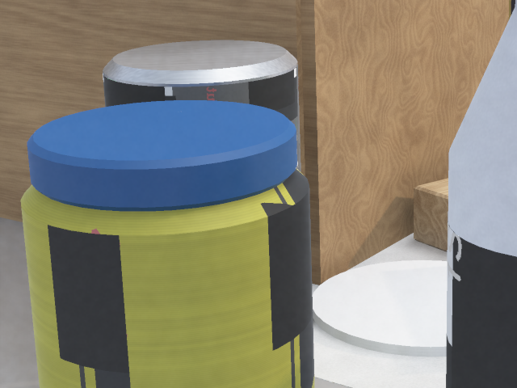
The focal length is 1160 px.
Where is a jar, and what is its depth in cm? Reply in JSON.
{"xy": [170, 248], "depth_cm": 32.1}
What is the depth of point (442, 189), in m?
0.542
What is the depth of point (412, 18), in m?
0.538
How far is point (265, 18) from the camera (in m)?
0.482
